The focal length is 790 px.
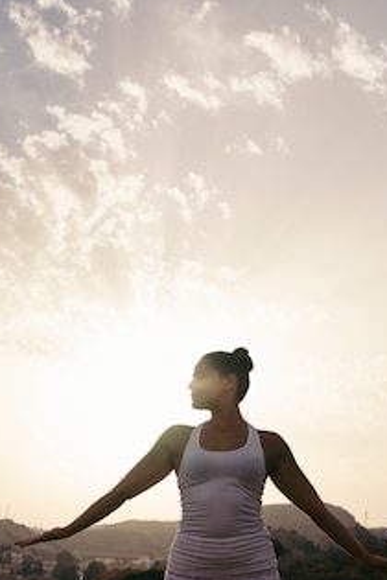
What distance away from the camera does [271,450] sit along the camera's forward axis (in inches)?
156

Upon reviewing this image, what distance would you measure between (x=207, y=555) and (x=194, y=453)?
49 centimetres

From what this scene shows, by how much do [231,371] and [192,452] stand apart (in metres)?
0.47

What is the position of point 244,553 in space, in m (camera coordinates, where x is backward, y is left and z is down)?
(-3.60, -0.24, 1.25)

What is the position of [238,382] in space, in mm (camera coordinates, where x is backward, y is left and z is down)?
(-3973, -227, 480)

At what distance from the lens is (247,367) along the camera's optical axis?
404 centimetres

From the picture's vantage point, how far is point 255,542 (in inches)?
143

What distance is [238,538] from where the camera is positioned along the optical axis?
3601 mm

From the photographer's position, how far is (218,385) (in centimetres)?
391

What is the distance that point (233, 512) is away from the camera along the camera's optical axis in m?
3.62

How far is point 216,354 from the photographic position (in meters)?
4.01

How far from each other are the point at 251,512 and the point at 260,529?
0.10 m

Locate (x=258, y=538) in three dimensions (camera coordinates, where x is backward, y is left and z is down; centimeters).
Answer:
(-364, -31, 119)

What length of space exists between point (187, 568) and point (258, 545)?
359 millimetres

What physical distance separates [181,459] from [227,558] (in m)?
0.55

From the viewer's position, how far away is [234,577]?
3.60m

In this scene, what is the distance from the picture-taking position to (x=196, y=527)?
3.65 metres
